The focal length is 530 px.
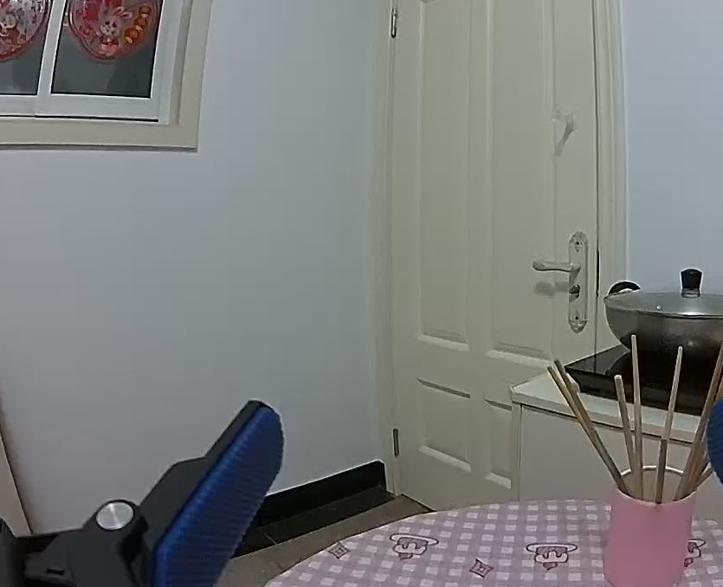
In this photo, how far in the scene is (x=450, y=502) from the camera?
1777 millimetres

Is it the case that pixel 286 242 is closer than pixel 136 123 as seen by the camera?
No

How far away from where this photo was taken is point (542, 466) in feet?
2.685

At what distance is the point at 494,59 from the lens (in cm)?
143.5

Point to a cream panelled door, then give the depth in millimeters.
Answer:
[504,202], 1458 millimeters

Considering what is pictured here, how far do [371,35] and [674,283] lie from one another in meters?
1.436

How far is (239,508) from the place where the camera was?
10.2cm

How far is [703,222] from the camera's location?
98.1 centimetres

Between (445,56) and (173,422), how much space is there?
4.781 feet

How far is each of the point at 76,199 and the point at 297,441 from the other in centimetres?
108.9

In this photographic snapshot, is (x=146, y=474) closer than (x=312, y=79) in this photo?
Yes

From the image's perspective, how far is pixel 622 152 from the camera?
1.128 m

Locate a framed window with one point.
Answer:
(59,13)

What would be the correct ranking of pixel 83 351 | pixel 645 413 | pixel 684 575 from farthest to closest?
pixel 83 351, pixel 645 413, pixel 684 575

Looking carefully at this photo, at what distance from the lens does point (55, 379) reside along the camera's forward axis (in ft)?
4.550

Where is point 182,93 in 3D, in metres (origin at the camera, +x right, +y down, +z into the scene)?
(-0.585, -0.594, 1.524)

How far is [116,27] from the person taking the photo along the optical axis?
1.445 meters

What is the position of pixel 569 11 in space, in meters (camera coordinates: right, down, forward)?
(0.520, -0.752, 1.201)

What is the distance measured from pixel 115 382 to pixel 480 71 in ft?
4.754
